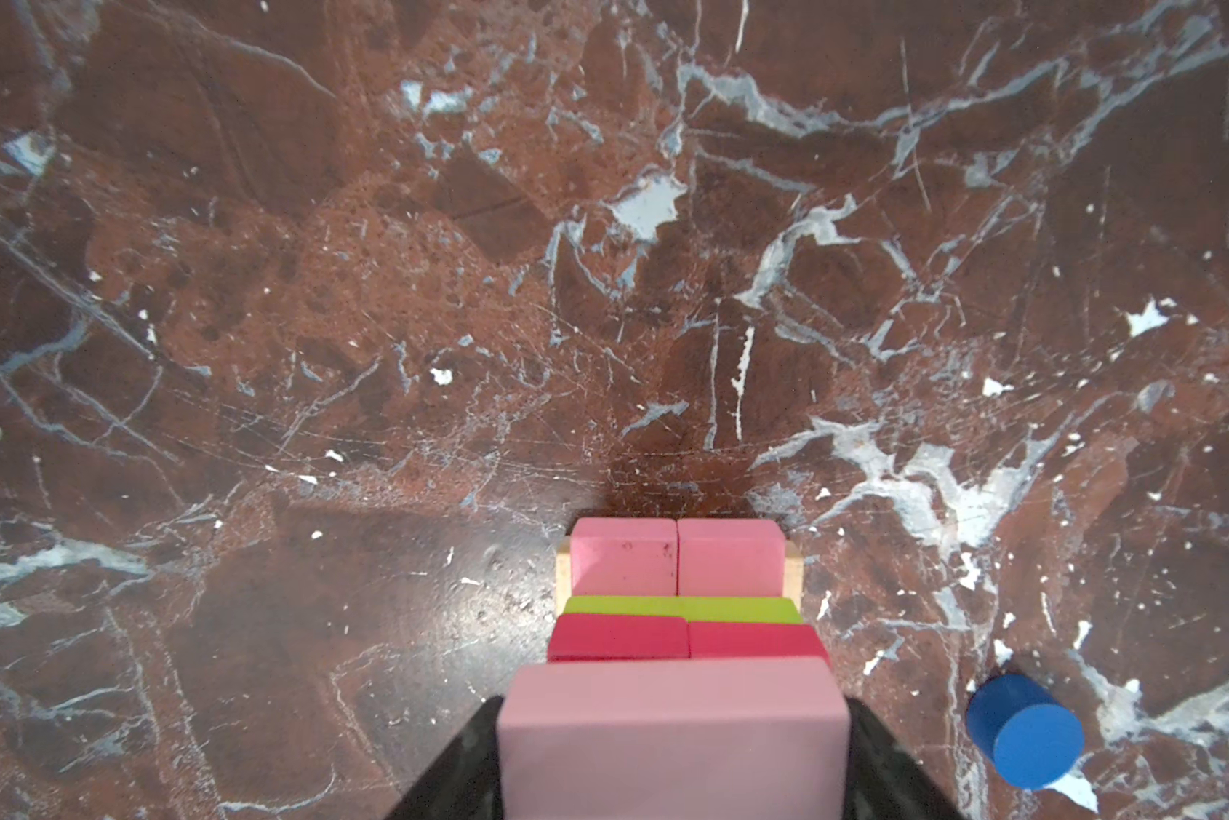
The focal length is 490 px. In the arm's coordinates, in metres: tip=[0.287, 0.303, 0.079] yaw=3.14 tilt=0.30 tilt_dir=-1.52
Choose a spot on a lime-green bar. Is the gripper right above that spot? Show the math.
Lime-green bar: pixel (682, 608)
Where the gripper would land: (662, 721)
Offset right in the image ≈ 0.005 m
Offset up in the image ≈ 0.006 m
Image right, in the arm's axes = (cos(yaw), sin(yaw)) = (cos(3.14), sin(3.14)) = (-1.000, 0.002)
Image up, in the arm's axes = (-sin(yaw), cos(yaw)) = (-0.002, -1.000)
Move = offset right * image right + offset up * image up = 0.005 * (-1.000, 0.002) + 0.006 * (-0.002, -1.000) = (-0.005, -0.006) m
Target = tip + move = (0.287, 0.303) + (-0.005, -0.006) = (0.282, 0.297) m
Distance to move = sqrt((-0.005)^2 + (-0.006)^2) = 0.008 m
Lined up (within 0.02 m)? 0.008 < 0.02, so yes
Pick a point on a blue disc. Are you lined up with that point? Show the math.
Blue disc: pixel (1026, 732)
Where the gripper would land: (662, 721)
Offset right in the image ≈ 0.118 m
Offset up in the image ≈ -0.050 m
Image right, in the arm's axes = (cos(yaw), sin(yaw)) = (cos(3.14), sin(3.14)) = (-1.000, 0.002)
Image up, in the arm's axes = (-sin(yaw), cos(yaw)) = (-0.002, -1.000)
Move = offset right * image right + offset up * image up = 0.118 * (-1.000, 0.002) + (-0.050) * (-0.002, -1.000) = (-0.118, 0.050) m
Target = tip + move = (0.287, 0.303) + (-0.118, 0.050) = (0.169, 0.353) m
Distance to move = sqrt((-0.118)^2 + 0.050^2) = 0.128 m
Lined up (within 0.02 m)? 0.128 >= 0.02, so no
